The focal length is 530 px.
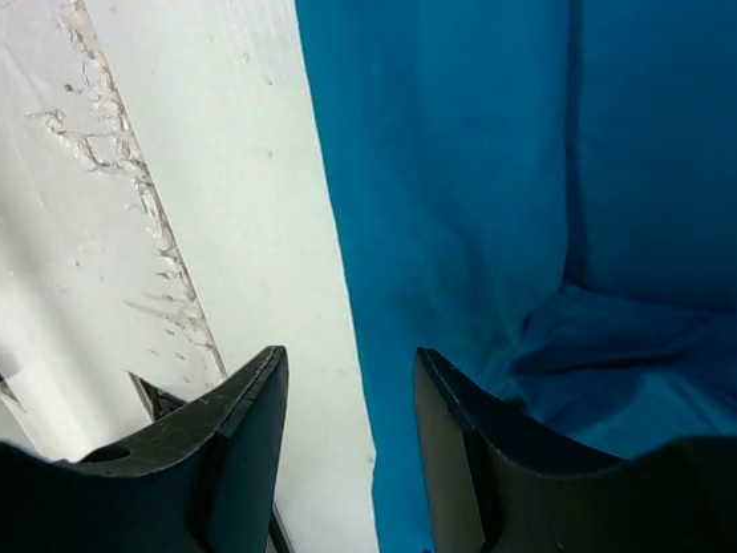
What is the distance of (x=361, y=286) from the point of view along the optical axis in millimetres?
186

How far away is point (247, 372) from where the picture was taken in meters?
0.12

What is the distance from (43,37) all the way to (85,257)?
0.436ft

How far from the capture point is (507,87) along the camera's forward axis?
0.12 metres

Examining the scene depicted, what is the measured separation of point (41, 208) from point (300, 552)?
0.29m

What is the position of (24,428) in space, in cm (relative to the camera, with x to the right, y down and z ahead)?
(-51.6, 22.8, 75.4)

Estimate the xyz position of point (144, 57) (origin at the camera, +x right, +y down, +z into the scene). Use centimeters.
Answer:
(-8.4, -8.2, 19.4)

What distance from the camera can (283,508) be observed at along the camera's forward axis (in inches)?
13.46

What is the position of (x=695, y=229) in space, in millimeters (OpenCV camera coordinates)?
(72, -10, 117)

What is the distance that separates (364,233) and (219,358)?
0.501 feet

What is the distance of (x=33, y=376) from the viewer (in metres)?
0.55

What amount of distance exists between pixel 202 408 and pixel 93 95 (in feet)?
0.61

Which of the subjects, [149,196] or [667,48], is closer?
[667,48]

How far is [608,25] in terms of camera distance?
0.339 feet

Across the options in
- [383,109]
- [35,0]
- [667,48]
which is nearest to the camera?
[667,48]

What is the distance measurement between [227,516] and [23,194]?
1.045ft

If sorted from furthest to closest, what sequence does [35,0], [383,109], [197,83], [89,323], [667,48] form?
[89,323] > [35,0] > [197,83] > [383,109] > [667,48]

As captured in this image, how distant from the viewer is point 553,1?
4.22 inches

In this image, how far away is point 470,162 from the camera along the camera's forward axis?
5.45 inches

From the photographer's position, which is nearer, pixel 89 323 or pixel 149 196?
pixel 149 196

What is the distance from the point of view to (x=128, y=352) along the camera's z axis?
353 mm

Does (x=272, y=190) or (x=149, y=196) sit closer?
(x=272, y=190)

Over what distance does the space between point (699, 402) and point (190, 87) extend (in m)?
0.18
